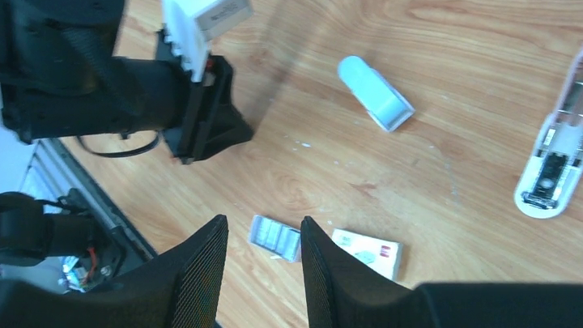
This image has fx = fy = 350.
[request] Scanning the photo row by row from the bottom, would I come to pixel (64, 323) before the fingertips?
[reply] yes
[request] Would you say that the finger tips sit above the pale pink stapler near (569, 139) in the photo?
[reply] no
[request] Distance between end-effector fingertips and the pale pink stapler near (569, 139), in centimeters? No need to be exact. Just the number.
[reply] 20
